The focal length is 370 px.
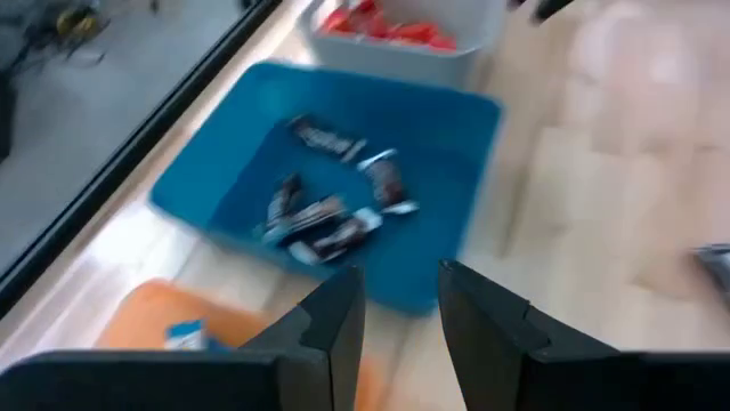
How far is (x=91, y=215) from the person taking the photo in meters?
0.384

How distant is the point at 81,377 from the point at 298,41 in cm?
52.6

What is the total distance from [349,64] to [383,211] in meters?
0.158

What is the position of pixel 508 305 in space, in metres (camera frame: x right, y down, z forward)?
(0.028, 0.020, 0.075)

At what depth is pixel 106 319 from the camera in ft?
1.056

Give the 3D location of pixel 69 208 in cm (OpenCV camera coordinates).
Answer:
(-30.5, -0.1, 37.3)

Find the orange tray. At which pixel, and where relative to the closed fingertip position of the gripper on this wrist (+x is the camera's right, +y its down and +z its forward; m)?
(137,337), offset (-0.176, 0.073, 0.153)

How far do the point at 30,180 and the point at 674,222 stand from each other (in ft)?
7.441

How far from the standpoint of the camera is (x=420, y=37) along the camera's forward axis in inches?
16.44

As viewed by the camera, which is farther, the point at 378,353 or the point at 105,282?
the point at 105,282

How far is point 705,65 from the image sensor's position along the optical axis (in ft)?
1.241

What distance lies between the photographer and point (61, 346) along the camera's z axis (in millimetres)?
314

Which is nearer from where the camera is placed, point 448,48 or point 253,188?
point 253,188

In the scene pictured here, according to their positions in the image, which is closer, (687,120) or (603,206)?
(603,206)

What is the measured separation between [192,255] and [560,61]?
17.26 inches

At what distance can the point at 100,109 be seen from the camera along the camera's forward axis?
189.4 cm

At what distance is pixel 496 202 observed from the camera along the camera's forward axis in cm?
32.8

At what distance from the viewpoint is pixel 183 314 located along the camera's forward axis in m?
0.279
